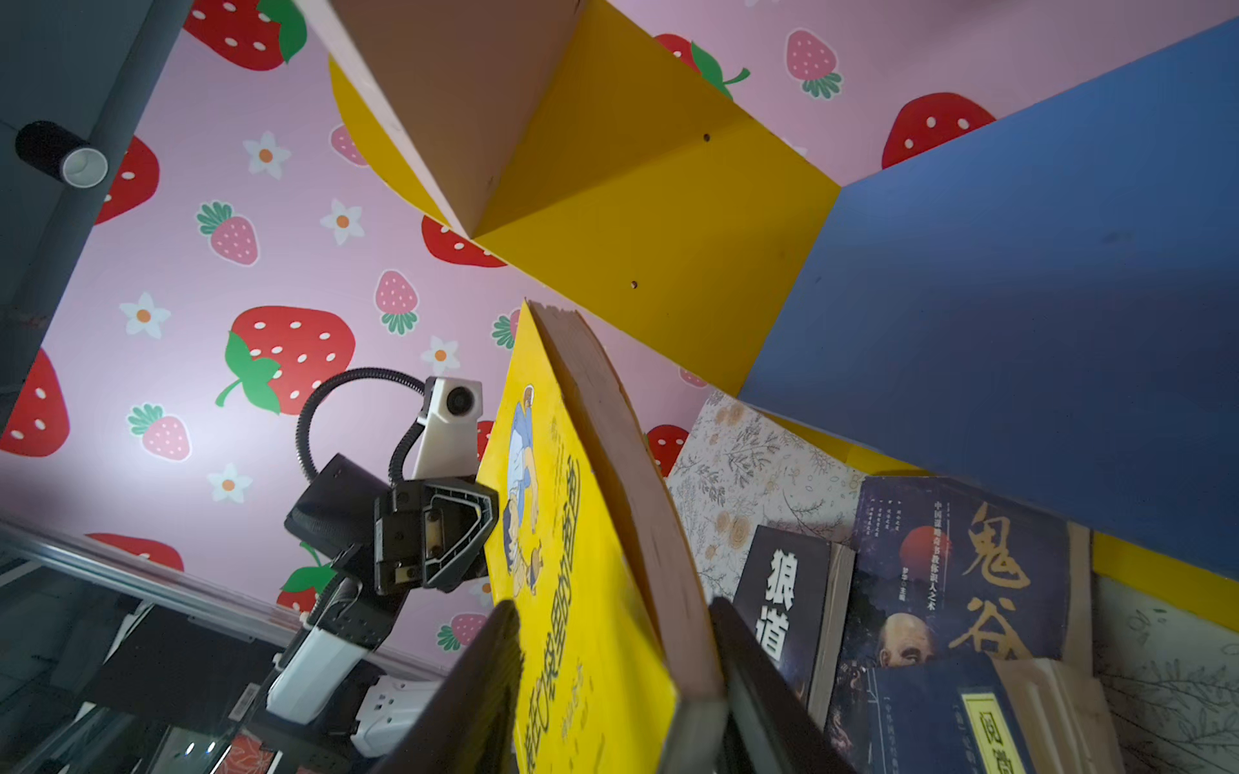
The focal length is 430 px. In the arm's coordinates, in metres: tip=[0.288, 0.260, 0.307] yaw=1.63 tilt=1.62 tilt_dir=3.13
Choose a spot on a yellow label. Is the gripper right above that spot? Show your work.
Yellow label: at (987, 734)
Spot straight below the gripper: below the picture
Gap right in the picture ≈ -0.019 m
Gap up in the picture ≈ 0.061 m
Picture right, in the arm's axes = (cos(yaw), sin(yaw)) = (cos(1.63), sin(1.63)) = (-0.059, 0.998)
Picture up, in the arm's axes = (-sin(yaw), cos(yaw)) = (-0.998, -0.059)
Move = gap right × picture right + gap up × picture up = -0.019 × (-0.059, 0.998) + 0.061 × (-0.998, -0.059) = (-0.060, -0.023) m
Target = tip + move = (0.288, 0.260) + (-0.060, -0.023) = (0.228, 0.237) m
Length of the move = √((-0.060)² + (-0.023)²) = 0.064 m
Lined up (within 0.02 m)? 0.064 ≥ 0.02, so no
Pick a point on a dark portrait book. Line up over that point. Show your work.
Dark portrait book: at (970, 578)
Spot straight below the gripper: below the picture
Gap right in the picture ≈ 0.018 m
Gap up in the picture ≈ 0.139 m
Picture right, in the arm's axes = (cos(yaw), sin(yaw)) = (cos(1.63), sin(1.63)) = (-0.059, 0.998)
Picture up, in the arm's axes = (-sin(yaw), cos(yaw)) = (-0.998, -0.059)
Move = gap right × picture right + gap up × picture up = 0.018 × (-0.059, 0.998) + 0.139 × (-0.998, -0.059) = (-0.140, 0.010) m
Target = tip + move = (0.288, 0.260) + (-0.140, 0.010) = (0.148, 0.270) m
Length of the move = √((-0.140)² + 0.010²) = 0.140 m
Lined up before moving (within 0.02 m)? 0.140 ≥ 0.02, so no
